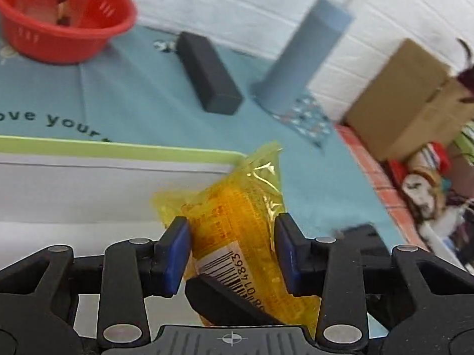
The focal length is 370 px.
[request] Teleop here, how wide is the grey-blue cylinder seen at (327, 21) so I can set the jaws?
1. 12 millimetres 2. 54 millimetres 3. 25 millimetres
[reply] 2
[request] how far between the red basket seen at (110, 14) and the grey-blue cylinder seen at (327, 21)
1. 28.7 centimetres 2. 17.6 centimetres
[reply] 1
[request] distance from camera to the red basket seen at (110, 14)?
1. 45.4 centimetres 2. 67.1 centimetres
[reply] 1
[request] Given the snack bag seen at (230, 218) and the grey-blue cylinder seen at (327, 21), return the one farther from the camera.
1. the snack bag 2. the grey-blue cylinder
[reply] 2
